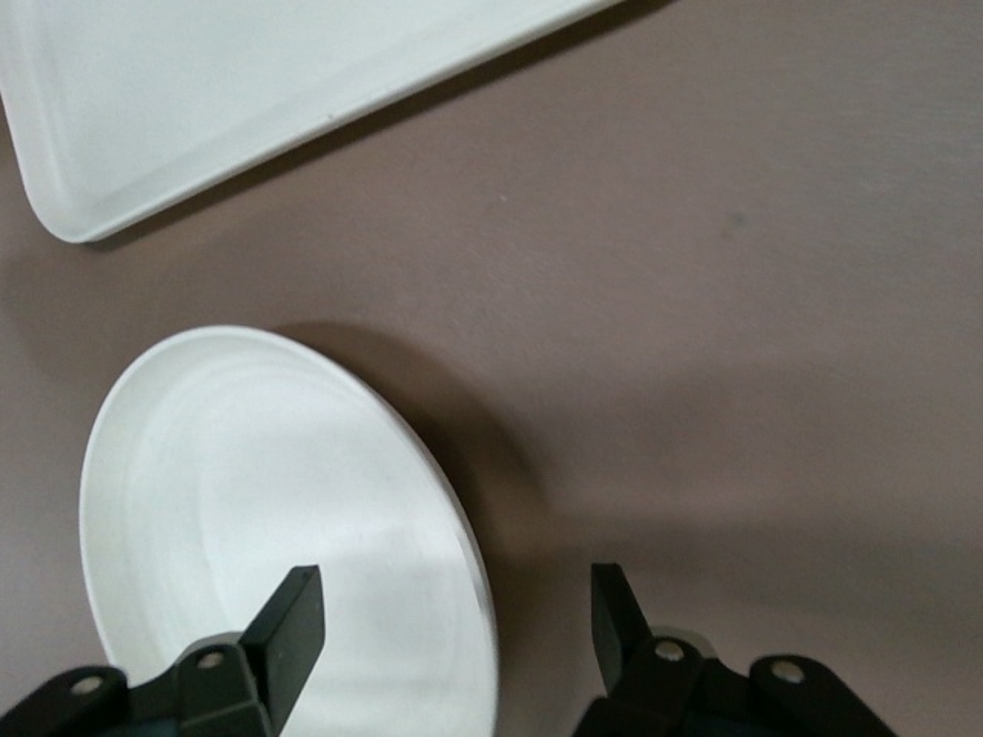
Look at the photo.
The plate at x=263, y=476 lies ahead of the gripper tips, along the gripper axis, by 2 inches.
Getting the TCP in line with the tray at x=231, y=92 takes 3 inches left and 6 inches up.
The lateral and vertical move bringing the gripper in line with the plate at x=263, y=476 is 3 inches left and 1 inch up.
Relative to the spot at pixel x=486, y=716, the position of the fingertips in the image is higher.
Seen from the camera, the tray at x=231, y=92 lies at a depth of 8 inches.
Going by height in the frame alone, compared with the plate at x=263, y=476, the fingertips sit lower.
